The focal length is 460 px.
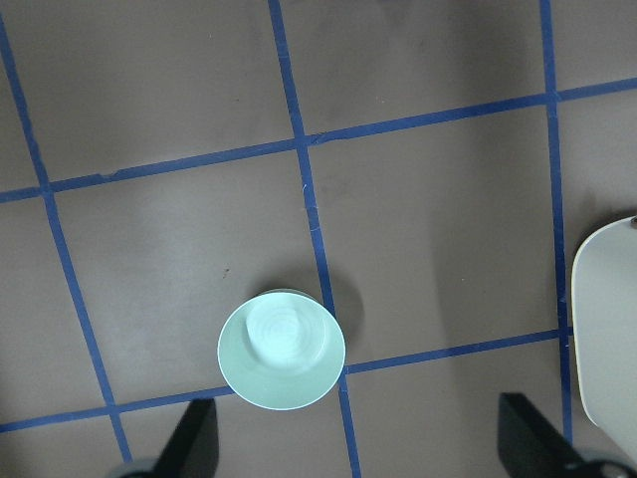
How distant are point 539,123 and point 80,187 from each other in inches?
17.15

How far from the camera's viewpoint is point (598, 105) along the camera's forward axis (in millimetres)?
428

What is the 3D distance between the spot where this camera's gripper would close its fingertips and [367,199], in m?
0.30

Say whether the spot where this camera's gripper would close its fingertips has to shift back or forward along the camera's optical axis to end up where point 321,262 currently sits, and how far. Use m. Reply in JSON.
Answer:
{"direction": "forward", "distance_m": 0.295}

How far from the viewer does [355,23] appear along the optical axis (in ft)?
1.33

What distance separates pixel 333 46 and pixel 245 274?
0.752ft

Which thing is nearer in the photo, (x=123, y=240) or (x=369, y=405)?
(x=123, y=240)

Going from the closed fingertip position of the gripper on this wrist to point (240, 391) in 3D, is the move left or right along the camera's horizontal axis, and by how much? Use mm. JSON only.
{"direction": "left", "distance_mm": 91}

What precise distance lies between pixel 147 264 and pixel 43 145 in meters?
0.14

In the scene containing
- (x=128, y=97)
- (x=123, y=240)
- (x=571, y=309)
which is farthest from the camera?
(x=571, y=309)

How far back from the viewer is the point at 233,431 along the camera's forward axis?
0.49 meters

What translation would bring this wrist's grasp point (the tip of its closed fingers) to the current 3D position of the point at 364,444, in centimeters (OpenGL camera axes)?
(3.3, -16.8, -34.3)

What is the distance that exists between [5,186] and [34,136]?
0.06 meters

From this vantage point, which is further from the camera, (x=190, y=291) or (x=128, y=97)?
(x=190, y=291)

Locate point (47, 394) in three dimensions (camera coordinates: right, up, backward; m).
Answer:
(-0.290, -0.166, -0.479)

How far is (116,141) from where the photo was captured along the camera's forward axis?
424 millimetres

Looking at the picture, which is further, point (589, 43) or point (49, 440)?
point (49, 440)

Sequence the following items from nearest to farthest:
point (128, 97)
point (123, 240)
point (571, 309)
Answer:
point (128, 97)
point (123, 240)
point (571, 309)

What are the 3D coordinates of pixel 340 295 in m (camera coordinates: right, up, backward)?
(0.016, -0.060, -0.463)

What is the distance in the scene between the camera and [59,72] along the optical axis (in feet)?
1.34

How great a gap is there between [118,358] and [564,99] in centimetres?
50.4

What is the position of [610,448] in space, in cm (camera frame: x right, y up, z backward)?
(32.2, -23.9, -51.4)

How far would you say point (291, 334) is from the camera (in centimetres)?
47.0

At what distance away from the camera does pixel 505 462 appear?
14.2 centimetres

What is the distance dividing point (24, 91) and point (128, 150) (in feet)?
0.34

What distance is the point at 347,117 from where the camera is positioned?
424 millimetres

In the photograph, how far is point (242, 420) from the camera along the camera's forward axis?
0.49 metres
